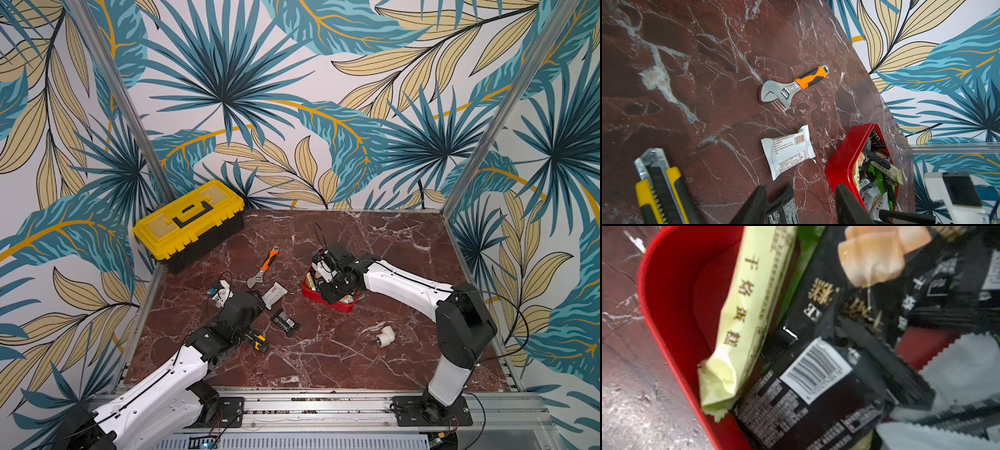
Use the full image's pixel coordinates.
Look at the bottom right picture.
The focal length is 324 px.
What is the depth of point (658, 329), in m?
0.10
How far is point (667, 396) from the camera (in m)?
0.17
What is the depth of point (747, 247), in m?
0.10
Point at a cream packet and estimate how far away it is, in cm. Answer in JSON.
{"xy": [753, 284], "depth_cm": 10.3}
